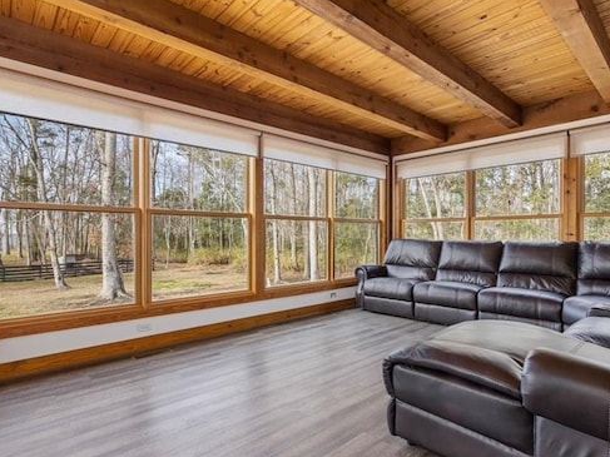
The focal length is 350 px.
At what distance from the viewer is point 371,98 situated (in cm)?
391

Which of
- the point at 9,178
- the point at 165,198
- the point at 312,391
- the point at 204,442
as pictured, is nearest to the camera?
the point at 204,442

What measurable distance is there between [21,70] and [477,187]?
5.12 m

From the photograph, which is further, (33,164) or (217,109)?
(217,109)

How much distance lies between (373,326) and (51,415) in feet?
9.62

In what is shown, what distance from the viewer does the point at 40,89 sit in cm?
287

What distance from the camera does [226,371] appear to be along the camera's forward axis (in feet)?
9.13

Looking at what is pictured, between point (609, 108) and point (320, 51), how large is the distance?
3.27 m

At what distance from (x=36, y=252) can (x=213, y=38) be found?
7.38 feet

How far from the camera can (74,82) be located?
3.00 metres

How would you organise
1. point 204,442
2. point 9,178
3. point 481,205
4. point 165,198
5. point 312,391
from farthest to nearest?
point 481,205
point 165,198
point 9,178
point 312,391
point 204,442

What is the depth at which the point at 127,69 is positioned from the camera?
3249 mm

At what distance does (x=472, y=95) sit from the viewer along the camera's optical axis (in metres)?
3.38

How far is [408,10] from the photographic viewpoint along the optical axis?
2.41 m

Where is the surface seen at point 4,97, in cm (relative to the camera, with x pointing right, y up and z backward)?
(-221, 98, -275)

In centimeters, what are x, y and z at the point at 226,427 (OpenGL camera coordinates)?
(-43, -111, -200)

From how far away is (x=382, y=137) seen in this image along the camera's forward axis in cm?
564

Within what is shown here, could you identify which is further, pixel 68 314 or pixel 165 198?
pixel 165 198

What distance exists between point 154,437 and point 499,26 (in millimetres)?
3579

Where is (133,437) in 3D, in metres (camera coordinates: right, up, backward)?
(-0.90, -1.11, -1.93)

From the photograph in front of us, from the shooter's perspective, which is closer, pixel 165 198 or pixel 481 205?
pixel 165 198

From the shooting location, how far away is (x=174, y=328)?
3.53m

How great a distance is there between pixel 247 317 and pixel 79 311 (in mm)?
1592
